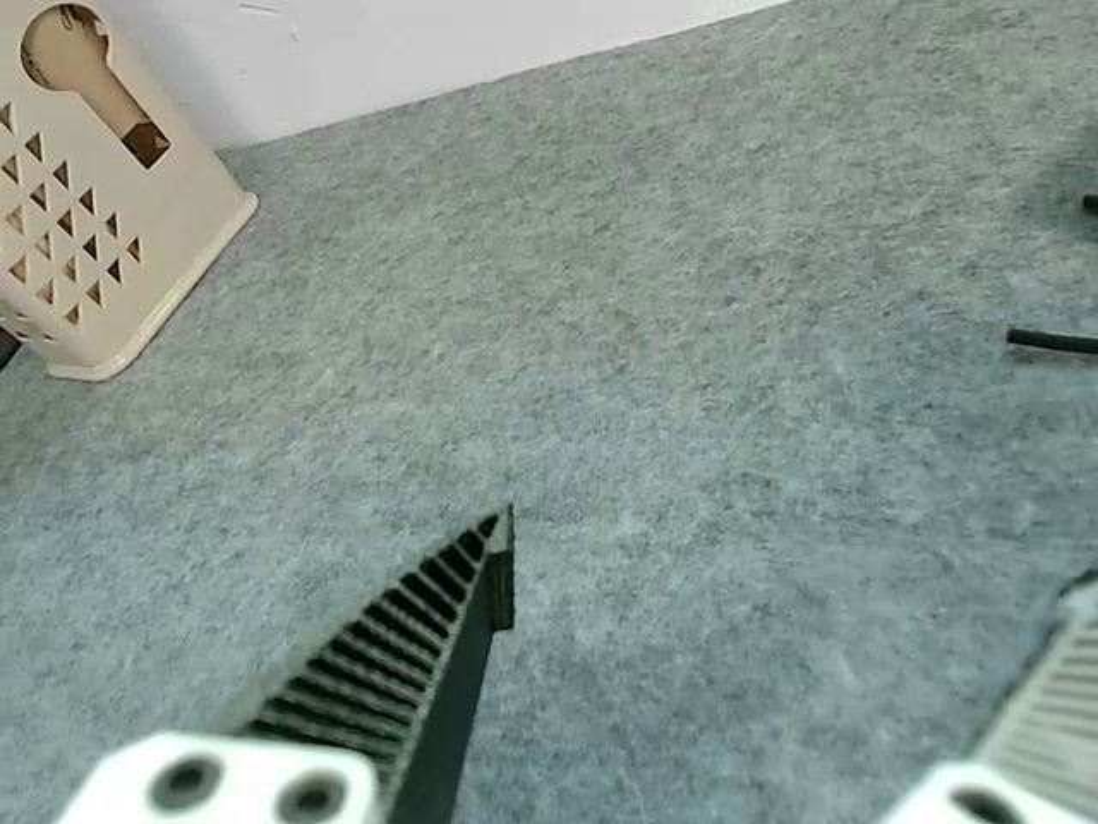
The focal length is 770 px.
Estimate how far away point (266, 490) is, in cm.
28.7
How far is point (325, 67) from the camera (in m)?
0.463
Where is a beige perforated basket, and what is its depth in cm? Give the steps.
Location: (86, 191)
Opposite edges: (129, 43), (129, 364)
Size in pixels = 364 - 43 = 321 px
Physical size ≈ 15.5 cm
Distance from the camera = focal length · physical size / size in pixels = 770 · 15.5 / 321 = 37.2 cm
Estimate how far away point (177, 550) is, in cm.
28.4
